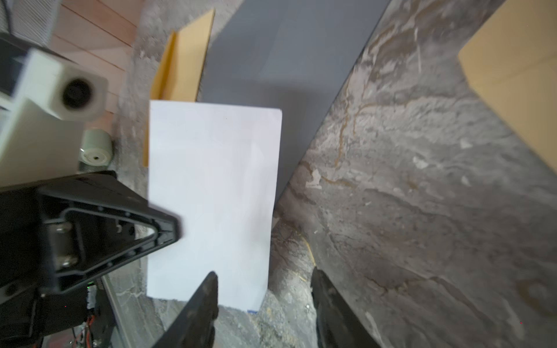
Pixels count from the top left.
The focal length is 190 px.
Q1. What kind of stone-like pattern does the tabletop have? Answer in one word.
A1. marbled

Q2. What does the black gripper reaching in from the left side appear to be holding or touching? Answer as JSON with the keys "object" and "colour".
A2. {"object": "flat rectangular sheet or card", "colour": "white"}

Q3. Teleop check — nudging the hand 19 mm forward, would it still be short of the paper at pixel [211, 195]? (Y/N)
A3. Y.

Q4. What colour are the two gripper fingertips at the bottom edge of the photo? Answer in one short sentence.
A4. The two fingertips are black.

Q5. In the wrist view, how should the gripper be shifted to sit in line with the paper at pixel [211, 195] (mm)?
A5. 34 left; 24 up

